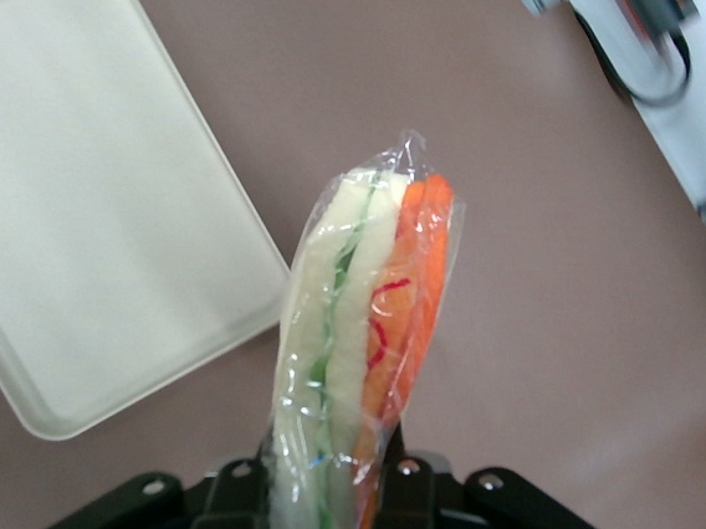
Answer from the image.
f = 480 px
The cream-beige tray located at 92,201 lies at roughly 43.2 cm from the camera.
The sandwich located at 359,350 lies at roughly 13.2 cm from the camera.
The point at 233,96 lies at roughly 43.7 cm from the camera.
